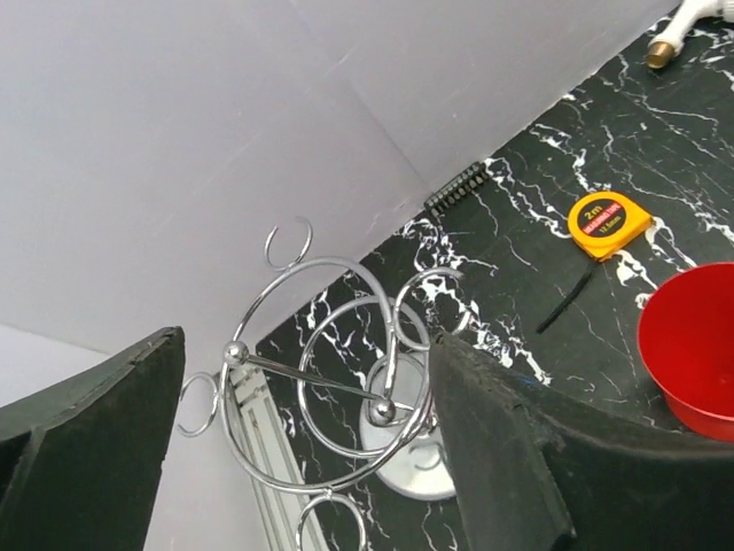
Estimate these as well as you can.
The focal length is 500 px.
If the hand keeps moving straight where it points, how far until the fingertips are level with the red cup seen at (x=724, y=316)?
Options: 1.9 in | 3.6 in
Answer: 3.6 in
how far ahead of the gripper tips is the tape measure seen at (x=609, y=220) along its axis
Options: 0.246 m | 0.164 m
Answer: 0.246 m
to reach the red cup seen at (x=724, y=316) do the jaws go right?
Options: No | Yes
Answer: Yes
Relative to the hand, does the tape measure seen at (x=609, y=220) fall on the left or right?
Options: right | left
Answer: right
